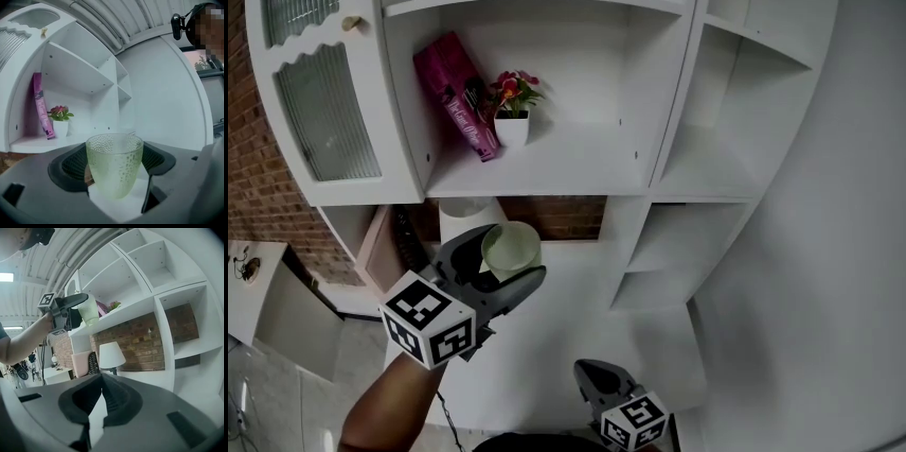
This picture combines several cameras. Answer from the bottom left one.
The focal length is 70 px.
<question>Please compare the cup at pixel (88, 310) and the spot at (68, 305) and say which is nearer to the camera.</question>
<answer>the spot at (68, 305)</answer>
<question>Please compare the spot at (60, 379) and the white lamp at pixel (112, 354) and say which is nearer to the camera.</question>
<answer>the white lamp at pixel (112, 354)</answer>
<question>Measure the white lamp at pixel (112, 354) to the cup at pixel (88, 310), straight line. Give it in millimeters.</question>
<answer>323 millimeters</answer>
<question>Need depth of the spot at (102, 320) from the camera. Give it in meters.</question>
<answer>0.406 meters</answer>
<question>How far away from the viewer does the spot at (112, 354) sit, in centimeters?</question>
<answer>46.1 centimeters</answer>
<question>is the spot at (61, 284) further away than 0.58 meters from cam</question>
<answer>yes</answer>
